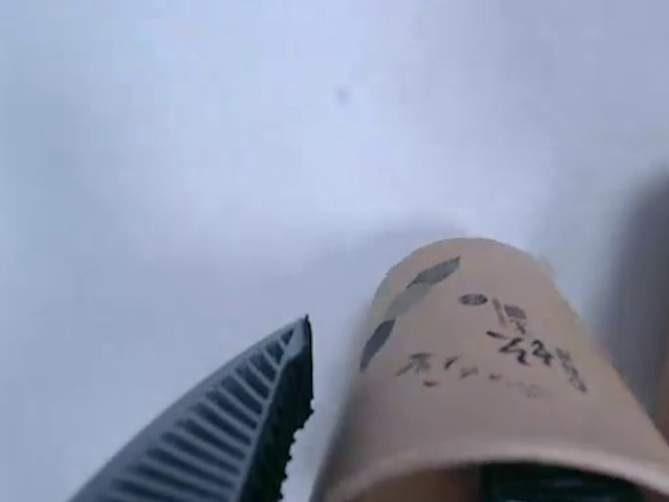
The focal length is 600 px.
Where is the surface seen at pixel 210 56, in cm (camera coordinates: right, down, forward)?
(-4.1, -6.4, 19.7)

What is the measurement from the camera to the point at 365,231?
0.184m

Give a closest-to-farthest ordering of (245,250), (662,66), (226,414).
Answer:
(226,414) → (662,66) → (245,250)

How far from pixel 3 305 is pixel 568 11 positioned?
0.685ft

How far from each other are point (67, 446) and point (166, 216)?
0.087 m

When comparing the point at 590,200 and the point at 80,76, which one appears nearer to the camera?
the point at 590,200

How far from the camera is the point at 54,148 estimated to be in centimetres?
21.2

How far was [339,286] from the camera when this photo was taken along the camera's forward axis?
0.186 meters

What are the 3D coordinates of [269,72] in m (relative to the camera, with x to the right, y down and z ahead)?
(-0.021, -0.057, 0.191)

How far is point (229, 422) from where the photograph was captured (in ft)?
0.328

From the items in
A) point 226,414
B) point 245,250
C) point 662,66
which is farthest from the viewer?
point 245,250

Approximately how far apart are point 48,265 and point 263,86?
0.098 m

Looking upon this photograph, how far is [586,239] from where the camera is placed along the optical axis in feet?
0.548

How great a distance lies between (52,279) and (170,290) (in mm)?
45

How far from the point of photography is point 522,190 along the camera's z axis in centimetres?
17.1

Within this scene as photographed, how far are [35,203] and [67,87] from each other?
0.138ft

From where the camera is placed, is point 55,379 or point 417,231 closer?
point 417,231

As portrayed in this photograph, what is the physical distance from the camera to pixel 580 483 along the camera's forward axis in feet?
0.276

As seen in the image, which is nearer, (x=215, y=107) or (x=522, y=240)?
(x=522, y=240)

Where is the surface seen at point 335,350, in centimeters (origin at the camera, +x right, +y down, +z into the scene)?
(0.0, 3.1, 18.6)

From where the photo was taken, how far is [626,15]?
163mm

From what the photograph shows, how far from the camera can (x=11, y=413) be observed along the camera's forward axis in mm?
217

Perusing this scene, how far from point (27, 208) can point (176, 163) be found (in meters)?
0.060
